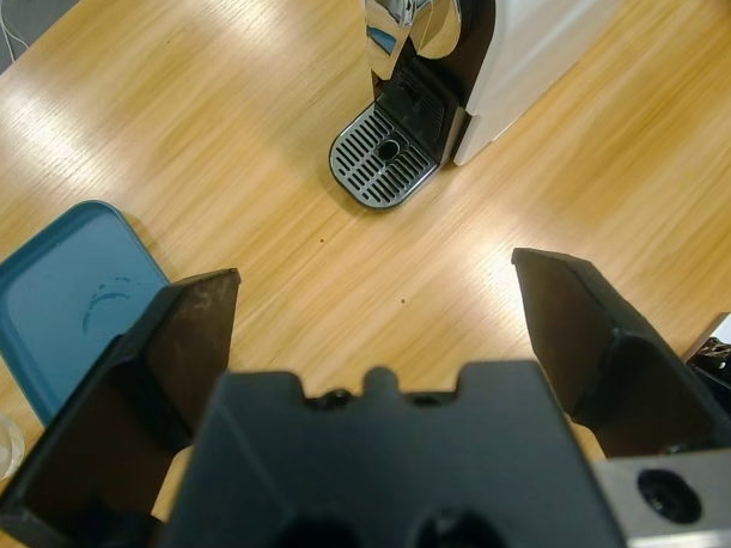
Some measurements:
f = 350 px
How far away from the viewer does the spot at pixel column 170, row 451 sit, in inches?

3.3 in

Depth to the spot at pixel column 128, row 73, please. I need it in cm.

37.3 cm

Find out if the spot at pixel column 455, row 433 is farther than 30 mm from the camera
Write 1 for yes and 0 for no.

1

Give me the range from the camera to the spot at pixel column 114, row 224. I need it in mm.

353 mm

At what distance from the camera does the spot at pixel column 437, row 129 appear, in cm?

27.5 cm

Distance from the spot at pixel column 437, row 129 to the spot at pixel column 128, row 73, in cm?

32.4 cm

